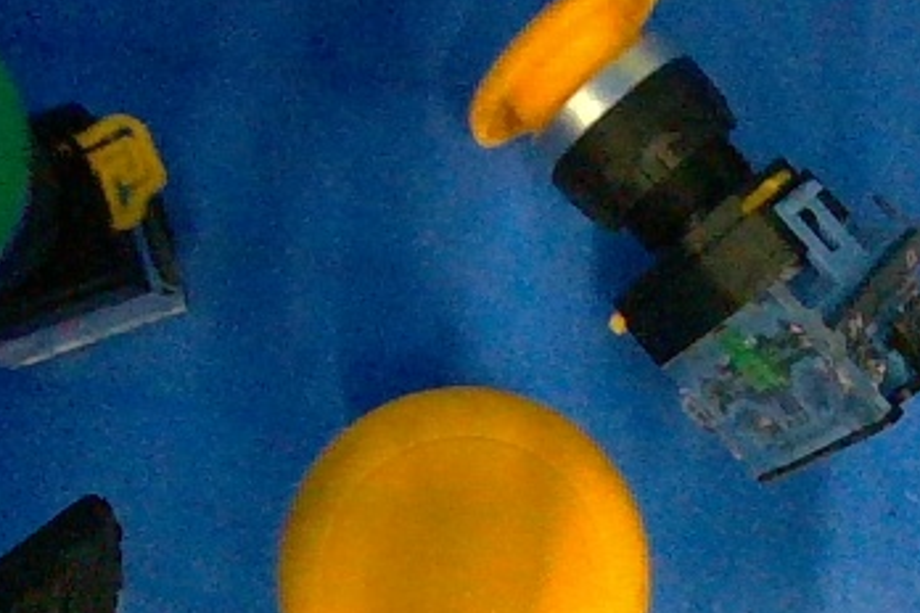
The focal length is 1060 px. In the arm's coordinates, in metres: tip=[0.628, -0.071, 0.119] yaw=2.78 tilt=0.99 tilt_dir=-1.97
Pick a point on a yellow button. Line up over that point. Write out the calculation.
Yellow button: at (463, 556)
Where the gripper would land: (530, 540)
Gap right in the picture ≈ -0.006 m
Gap up in the picture ≈ -0.001 m
Picture right, in the arm's axes = (cos(yaw), sin(yaw)) = (cos(2.78), sin(2.78)) = (-0.935, 0.354)
Picture up, in the arm's axes = (-sin(yaw), cos(yaw)) = (-0.354, -0.935)
Move = gap right × picture right + gap up × picture up = -0.006 × (-0.935, 0.354) + (-0.001) × (-0.354, -0.935) = (0.006, -0.001) m
New position = tip + move = (0.628, -0.071) + (0.006, -0.001) = (0.634, -0.072) m
Distance to move = √(0.006² + (-0.001)²) = 0.006 m
Lined up before moving (within 0.02 m)? 0.006 < 0.02, so yes
